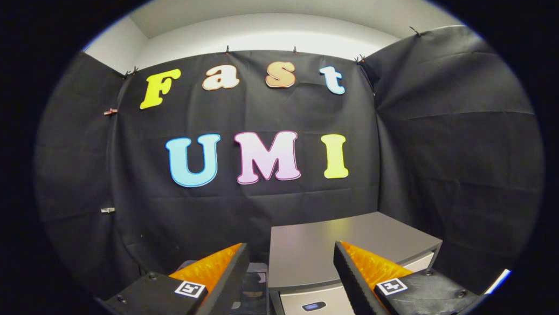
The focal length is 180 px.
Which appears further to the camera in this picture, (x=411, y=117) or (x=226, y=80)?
(x=226, y=80)

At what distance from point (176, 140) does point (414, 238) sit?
1132 millimetres

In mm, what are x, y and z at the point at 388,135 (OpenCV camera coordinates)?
(708, -188, 993)

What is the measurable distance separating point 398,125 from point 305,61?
2.643ft

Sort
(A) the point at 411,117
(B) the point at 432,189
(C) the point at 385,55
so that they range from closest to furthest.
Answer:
(B) the point at 432,189
(A) the point at 411,117
(C) the point at 385,55

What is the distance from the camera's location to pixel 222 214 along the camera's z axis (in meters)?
0.865

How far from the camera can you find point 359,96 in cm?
111.4

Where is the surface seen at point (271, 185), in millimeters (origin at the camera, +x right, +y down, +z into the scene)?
(-45, 173, 937)

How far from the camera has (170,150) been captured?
2.833 ft

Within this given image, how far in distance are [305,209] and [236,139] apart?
1.919 feet

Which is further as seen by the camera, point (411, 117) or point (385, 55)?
point (385, 55)

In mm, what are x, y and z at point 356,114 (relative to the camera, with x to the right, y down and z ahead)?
(511, -350, 1085)

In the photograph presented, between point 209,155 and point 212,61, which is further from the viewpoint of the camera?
point 212,61

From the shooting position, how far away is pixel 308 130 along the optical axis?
1018mm

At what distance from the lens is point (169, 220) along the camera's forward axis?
2.628ft

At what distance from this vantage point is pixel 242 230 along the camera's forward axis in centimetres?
86.9

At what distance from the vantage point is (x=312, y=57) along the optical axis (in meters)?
1.115

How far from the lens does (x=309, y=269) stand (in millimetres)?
267

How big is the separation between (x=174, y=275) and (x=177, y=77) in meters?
1.275

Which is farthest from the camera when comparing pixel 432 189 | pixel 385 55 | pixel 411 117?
pixel 385 55

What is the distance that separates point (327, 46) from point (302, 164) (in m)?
1.184

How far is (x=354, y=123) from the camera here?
106.9 cm

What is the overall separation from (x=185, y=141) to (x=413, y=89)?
4.399ft
